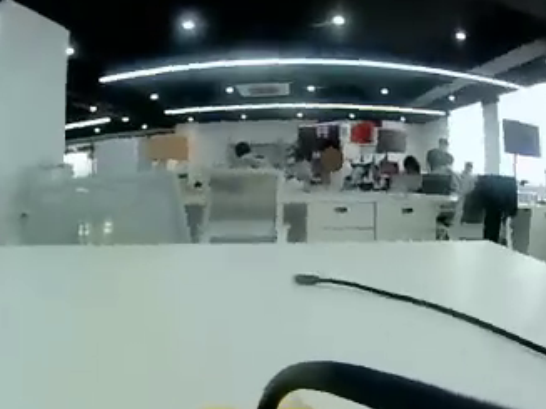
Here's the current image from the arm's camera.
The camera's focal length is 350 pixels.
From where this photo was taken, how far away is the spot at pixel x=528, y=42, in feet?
I'd say 11.7 ft.
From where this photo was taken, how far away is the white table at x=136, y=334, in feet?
I'd say 0.9 ft.
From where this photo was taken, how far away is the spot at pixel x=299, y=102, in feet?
I'd say 18.3 ft.
